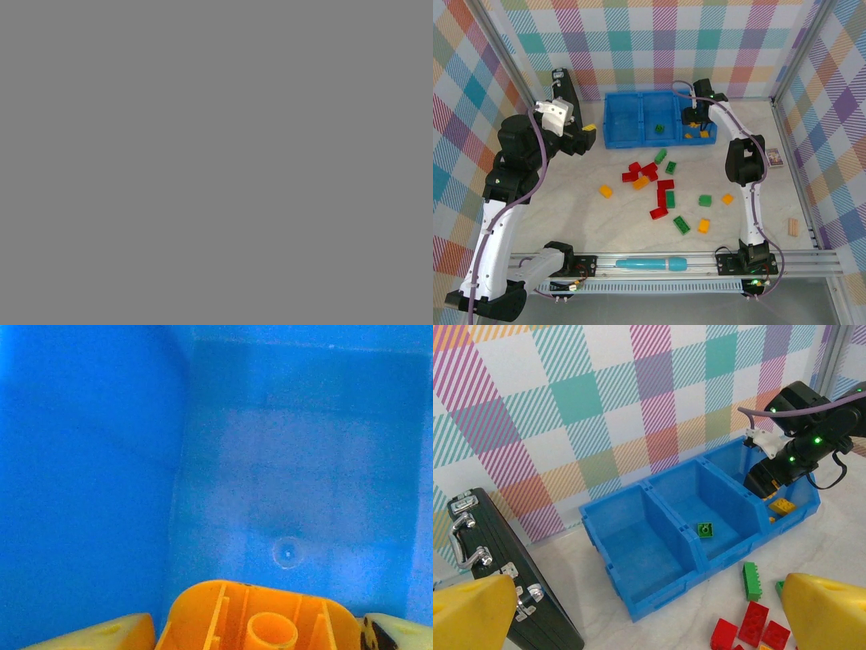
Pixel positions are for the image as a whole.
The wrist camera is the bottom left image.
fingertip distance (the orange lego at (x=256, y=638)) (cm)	1.3
